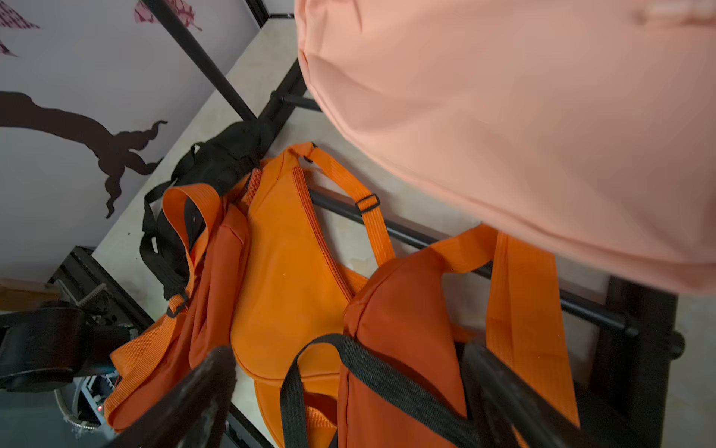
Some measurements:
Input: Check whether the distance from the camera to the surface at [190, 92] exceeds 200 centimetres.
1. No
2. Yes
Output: 1
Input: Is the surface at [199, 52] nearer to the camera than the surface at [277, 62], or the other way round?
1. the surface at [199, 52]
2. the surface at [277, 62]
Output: 1
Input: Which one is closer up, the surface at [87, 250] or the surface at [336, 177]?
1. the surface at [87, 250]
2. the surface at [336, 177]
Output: 2
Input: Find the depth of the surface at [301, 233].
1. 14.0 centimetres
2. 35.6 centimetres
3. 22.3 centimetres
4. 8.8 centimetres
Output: 2
